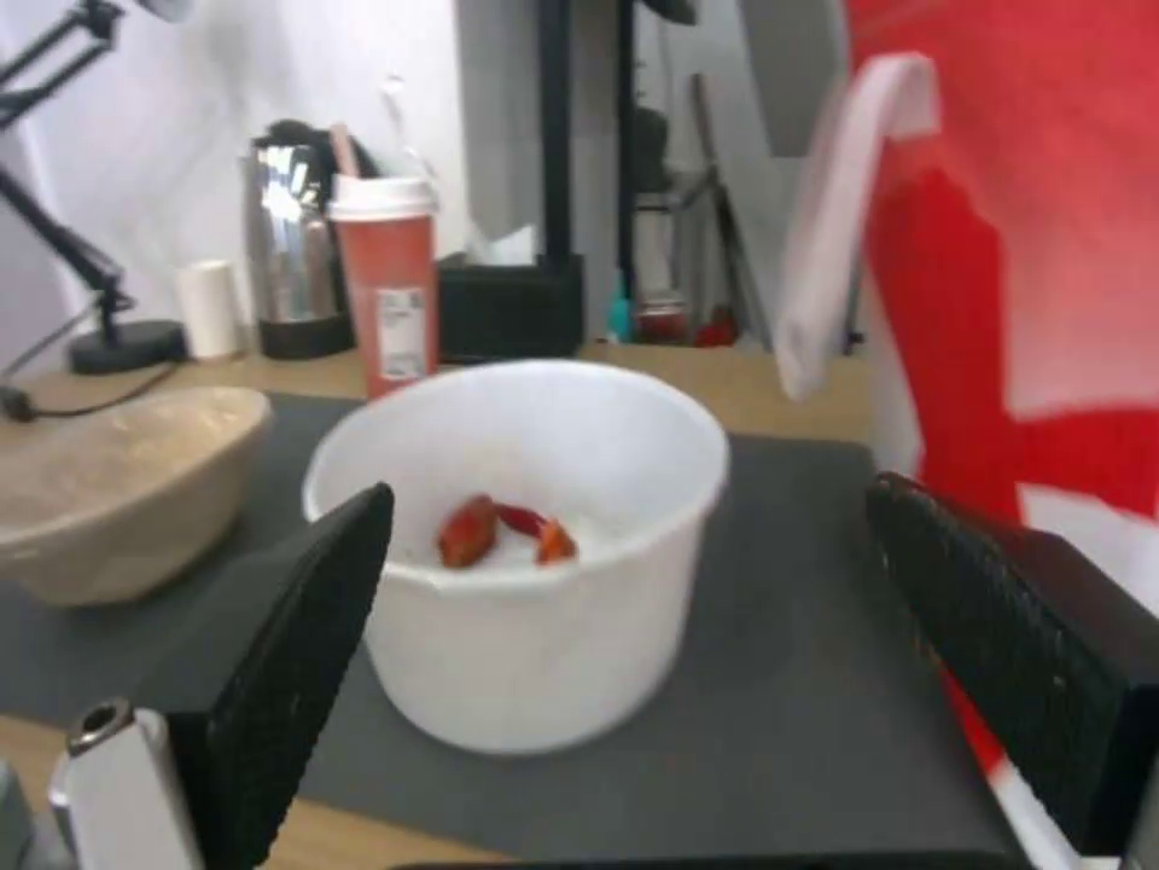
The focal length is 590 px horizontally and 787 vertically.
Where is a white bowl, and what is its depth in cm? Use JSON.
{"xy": [531, 628], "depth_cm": 24.3}
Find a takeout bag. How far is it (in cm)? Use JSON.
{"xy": [1028, 303], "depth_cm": 20.3}
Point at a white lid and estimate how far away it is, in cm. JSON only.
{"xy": [384, 199], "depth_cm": 45.8}
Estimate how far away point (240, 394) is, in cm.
49.8
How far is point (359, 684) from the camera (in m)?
0.320
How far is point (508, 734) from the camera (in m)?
0.274
